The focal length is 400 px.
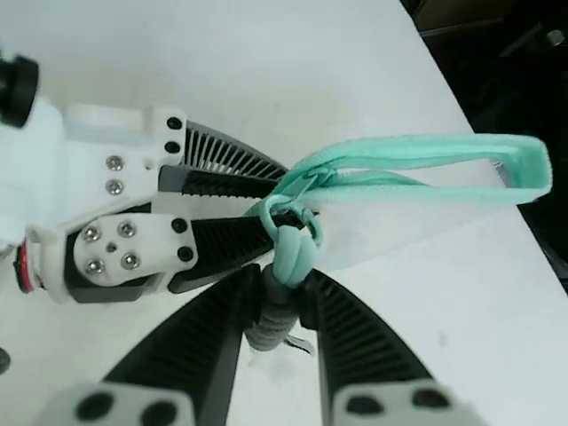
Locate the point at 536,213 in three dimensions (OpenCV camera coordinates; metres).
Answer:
(0.477, 0.000, 0.788)

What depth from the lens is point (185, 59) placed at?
37.5 centimetres

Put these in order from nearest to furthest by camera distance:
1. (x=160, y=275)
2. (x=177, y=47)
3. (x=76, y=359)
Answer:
(x=160, y=275), (x=76, y=359), (x=177, y=47)

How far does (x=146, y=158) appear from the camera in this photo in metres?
0.165

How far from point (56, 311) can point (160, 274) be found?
0.175 metres

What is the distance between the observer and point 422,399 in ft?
0.247

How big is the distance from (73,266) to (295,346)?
216mm

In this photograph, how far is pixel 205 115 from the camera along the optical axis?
364mm

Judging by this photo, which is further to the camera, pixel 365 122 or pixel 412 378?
pixel 365 122

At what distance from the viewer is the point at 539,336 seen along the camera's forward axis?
0.414m

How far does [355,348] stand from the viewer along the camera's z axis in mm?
93

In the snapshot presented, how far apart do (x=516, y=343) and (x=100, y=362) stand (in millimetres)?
377

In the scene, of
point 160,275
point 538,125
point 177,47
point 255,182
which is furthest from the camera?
point 538,125

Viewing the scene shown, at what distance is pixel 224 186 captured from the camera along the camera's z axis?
200mm

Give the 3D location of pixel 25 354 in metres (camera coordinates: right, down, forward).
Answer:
(-0.177, 0.093, 0.264)

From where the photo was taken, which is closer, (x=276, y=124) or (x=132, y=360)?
(x=132, y=360)

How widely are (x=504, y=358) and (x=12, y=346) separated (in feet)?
1.359

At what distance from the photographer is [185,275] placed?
0.159m

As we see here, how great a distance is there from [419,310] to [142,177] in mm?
298

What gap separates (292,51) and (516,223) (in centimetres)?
31.1

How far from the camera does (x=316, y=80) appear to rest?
1.374 feet

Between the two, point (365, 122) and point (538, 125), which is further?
point (538, 125)

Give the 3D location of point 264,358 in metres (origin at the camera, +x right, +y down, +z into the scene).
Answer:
(-0.023, 0.114, 0.314)
